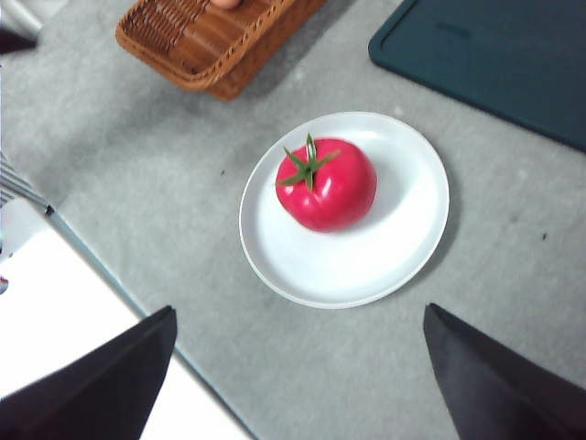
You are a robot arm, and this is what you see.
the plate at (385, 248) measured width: 7.3 inches.
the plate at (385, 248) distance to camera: 13.6 inches.
